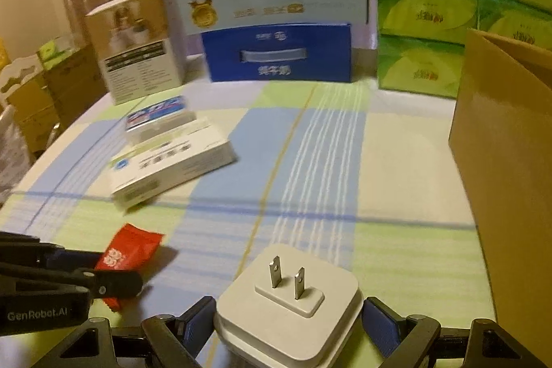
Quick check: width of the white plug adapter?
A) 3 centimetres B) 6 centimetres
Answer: B
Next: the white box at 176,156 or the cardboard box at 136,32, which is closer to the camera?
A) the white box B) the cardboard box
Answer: A
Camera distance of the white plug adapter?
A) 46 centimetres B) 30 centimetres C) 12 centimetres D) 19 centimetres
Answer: C
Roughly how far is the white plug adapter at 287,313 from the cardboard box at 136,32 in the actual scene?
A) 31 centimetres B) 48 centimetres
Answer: B
